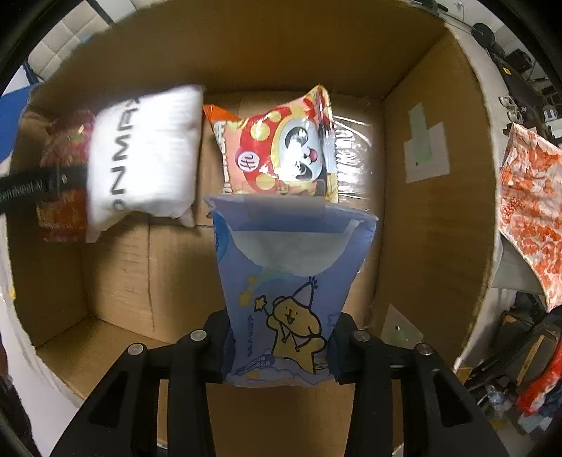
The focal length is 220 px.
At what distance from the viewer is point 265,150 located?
105 millimetres

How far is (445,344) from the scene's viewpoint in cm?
6.9

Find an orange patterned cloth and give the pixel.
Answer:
(530, 211)

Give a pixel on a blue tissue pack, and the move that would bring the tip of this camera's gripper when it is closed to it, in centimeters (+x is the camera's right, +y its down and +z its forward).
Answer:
[287, 281], offset (0.2, -2.2, -5.8)

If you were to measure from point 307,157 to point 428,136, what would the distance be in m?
0.072

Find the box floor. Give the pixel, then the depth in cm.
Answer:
[119,274], 17.3 cm

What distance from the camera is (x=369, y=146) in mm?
146

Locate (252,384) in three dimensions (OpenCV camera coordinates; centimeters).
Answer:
(-1.3, 6.9, 8.5)

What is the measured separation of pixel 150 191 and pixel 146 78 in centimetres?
9.6

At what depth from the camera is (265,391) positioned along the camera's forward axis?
0.136 metres

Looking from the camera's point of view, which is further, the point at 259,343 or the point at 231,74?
the point at 231,74

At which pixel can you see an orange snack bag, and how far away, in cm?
(278, 147), 10.6 cm

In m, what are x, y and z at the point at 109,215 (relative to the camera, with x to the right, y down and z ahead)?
(-0.116, -0.015, 0.115)

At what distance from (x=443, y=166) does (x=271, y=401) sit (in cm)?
18.4

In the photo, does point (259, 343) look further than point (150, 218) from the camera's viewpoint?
No

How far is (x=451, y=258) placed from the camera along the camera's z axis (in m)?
0.077

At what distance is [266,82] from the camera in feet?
0.442

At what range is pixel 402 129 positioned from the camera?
11.6 cm

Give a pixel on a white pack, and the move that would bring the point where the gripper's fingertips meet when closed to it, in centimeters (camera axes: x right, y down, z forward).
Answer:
(144, 151), offset (-8.4, -8.9, -2.3)

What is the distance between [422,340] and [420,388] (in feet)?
0.174

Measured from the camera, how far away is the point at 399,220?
4.99 inches
